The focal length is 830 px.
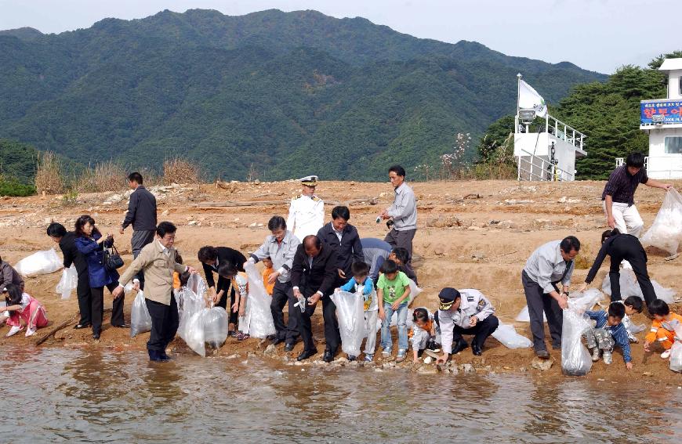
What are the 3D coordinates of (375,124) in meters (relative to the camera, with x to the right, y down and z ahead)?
(2.43, -6.76, 57.81)

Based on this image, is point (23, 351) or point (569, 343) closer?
point (569, 343)

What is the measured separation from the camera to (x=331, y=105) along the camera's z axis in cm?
7312

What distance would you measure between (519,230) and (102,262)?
6.72 m

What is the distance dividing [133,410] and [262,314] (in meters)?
2.26

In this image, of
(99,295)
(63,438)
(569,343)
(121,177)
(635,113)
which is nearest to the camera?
(63,438)

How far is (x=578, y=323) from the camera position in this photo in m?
8.23

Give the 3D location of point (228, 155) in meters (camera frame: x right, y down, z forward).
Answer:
(-7.99, -4.73, 59.06)

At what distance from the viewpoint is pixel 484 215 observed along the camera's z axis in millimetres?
15328

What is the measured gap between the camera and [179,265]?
30.1ft

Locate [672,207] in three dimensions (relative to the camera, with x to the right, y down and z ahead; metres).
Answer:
(4.22, -0.19, 10.58)

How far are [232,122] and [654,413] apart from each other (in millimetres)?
61069

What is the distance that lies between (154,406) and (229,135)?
56.1m

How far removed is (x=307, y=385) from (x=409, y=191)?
2995 mm

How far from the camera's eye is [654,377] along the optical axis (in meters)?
8.20

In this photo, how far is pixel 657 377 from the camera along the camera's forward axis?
818 centimetres

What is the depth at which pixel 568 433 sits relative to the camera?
681 cm

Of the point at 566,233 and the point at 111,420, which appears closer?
the point at 111,420

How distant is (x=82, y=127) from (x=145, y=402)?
64.9m

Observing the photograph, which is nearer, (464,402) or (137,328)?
(464,402)

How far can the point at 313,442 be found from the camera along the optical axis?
680cm

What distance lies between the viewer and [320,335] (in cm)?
1003

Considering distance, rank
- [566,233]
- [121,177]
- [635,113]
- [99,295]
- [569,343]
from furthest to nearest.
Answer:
[635,113] → [121,177] → [566,233] → [99,295] → [569,343]
